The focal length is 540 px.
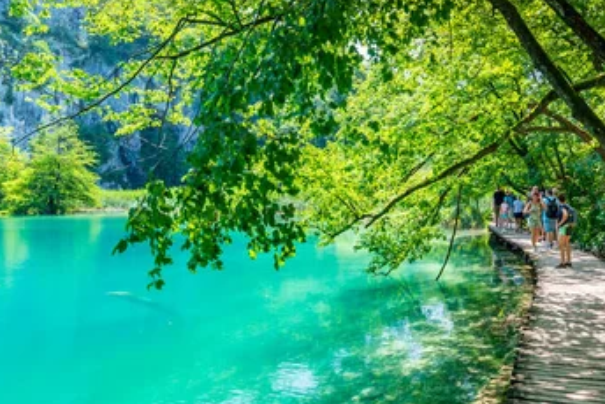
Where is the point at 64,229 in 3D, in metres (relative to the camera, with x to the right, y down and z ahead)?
(-18.87, 2.16, 47.93)

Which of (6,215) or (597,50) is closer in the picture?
(597,50)

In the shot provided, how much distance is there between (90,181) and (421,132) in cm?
6716

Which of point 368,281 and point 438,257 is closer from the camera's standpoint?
point 368,281

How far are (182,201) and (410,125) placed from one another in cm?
771

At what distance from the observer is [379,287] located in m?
18.6

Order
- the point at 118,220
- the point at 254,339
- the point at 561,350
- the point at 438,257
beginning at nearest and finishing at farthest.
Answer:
the point at 561,350 → the point at 254,339 → the point at 438,257 → the point at 118,220

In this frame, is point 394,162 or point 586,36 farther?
point 394,162

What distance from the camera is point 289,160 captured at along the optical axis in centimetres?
293

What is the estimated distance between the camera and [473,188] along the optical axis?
49.7 ft

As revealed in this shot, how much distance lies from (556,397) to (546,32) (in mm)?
6450

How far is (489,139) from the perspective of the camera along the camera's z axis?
9489 mm

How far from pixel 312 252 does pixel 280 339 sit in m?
18.1

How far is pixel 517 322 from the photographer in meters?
10.6

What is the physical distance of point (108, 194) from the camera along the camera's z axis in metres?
78.5

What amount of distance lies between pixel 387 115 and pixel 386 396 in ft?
18.7

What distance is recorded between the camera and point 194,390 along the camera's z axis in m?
10.3

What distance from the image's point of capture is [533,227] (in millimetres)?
17371

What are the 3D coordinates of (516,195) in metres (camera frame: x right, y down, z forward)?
(10.31, -0.29, 24.93)

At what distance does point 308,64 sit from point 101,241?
37982mm

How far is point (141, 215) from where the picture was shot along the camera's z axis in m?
2.86

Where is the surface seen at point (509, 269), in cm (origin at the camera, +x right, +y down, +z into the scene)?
(730, 240, 1833)

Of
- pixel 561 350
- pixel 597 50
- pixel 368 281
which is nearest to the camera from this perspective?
pixel 597 50
